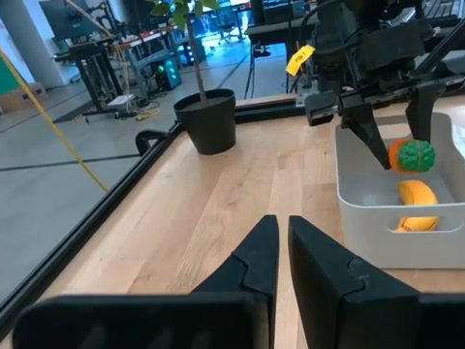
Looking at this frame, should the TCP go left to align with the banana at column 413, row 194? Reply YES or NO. NO
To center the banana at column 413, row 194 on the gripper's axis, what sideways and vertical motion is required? The alignment correction needed for the banana at column 413, row 194 in the tool frame is 0.156 metres to the right and 0.074 metres down.
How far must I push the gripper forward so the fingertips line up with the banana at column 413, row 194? In the pointing direction, the distance still to close between the jaws and the banana at column 413, row 194 is 0.210 metres.
